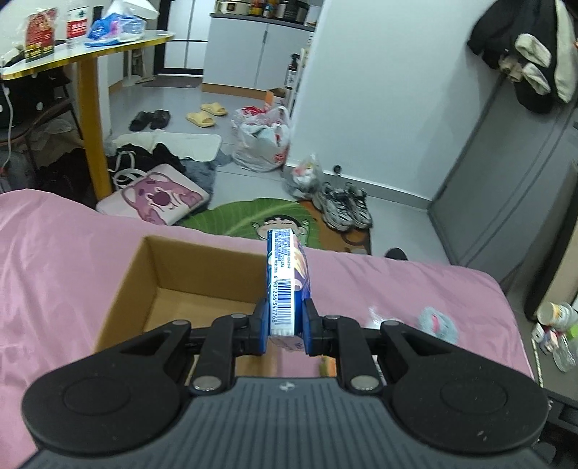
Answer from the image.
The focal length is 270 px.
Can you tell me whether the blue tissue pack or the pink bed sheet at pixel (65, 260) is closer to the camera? the blue tissue pack
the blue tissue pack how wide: 24 mm
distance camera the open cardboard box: 313 mm
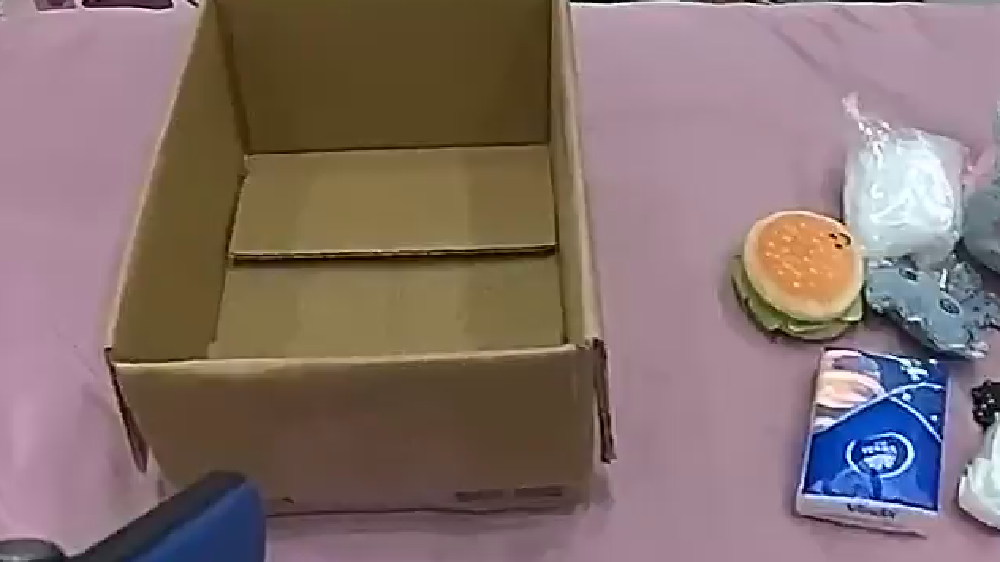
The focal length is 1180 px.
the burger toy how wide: 54 mm
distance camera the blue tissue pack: 423 mm
